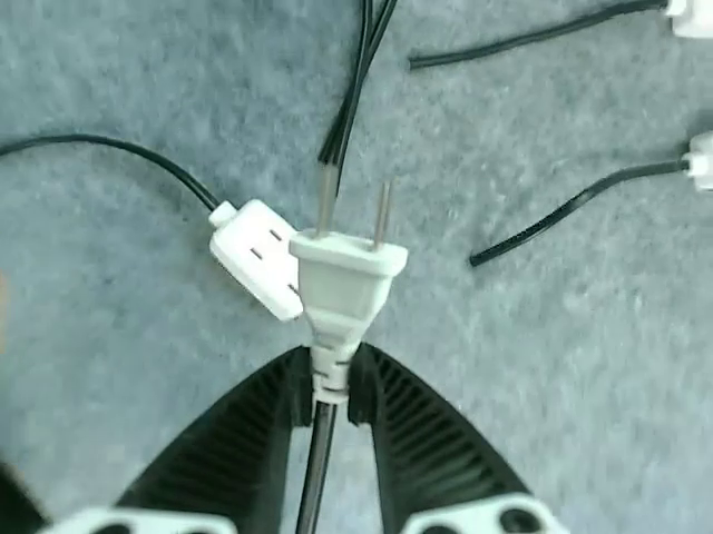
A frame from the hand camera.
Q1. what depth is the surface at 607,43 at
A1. 24.7cm

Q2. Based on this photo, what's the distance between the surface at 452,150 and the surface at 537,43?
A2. 6.6cm

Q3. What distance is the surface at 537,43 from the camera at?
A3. 24.2cm

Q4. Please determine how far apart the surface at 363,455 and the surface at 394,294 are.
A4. 8.0cm

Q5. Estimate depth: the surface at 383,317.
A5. 24.1cm

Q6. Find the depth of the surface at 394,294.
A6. 24.1cm

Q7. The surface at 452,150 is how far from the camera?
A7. 24.0cm

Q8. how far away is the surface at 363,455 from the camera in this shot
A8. 24.4cm

